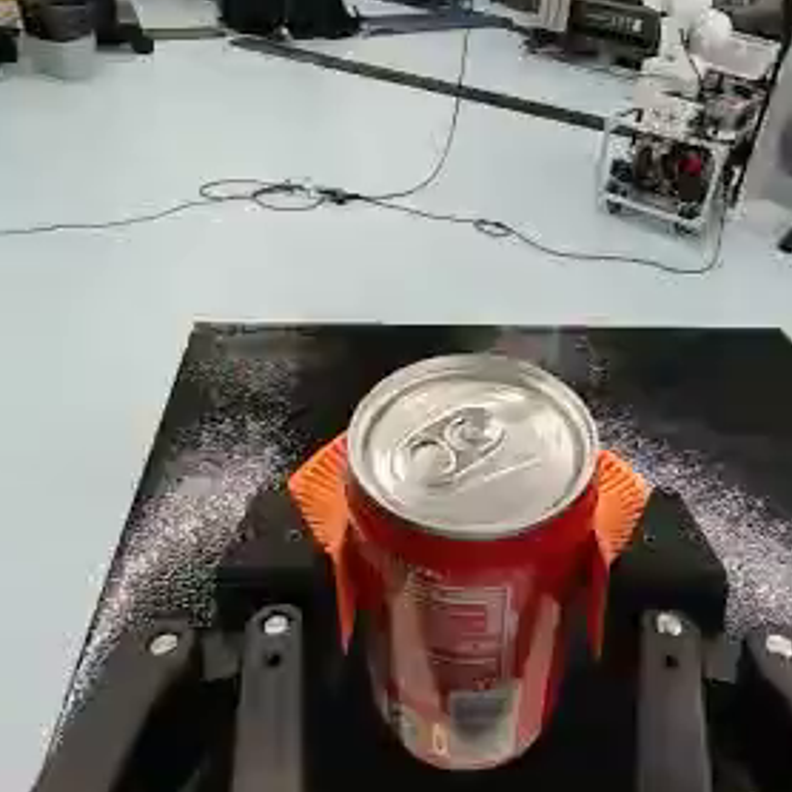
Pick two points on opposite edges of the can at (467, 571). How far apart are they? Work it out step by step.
True size ≈ 11.4 cm
Edges: (462, 768), (474, 358)
Size in the image = √((474 − 462)² + (768 − 358)²) = 410 px
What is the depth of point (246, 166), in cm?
286.8
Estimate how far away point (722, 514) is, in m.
0.390
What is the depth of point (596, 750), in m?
0.276
